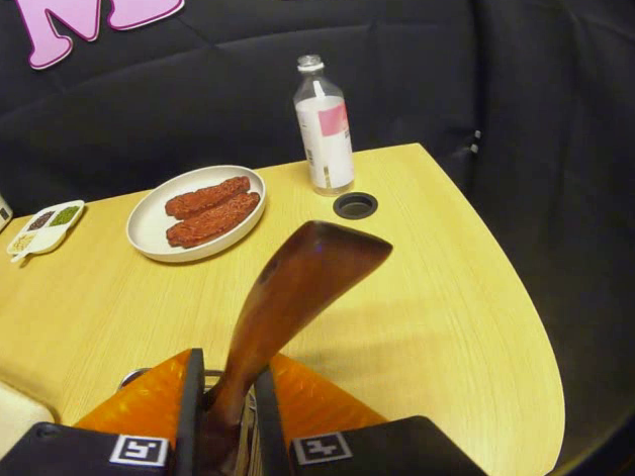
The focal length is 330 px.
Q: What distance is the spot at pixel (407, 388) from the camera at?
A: Around 21.0 centimetres
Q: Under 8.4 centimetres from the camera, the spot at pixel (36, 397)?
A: No
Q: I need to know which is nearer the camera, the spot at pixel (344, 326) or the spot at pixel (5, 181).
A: The spot at pixel (344, 326)
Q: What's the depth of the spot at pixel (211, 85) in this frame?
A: Around 48.9 centimetres
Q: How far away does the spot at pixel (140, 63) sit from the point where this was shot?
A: Around 42.7 centimetres
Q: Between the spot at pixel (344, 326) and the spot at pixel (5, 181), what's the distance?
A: Around 85.4 centimetres
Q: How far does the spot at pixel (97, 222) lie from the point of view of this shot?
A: Around 45.0 centimetres
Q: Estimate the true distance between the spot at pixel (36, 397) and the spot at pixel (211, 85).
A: Around 59.4 centimetres
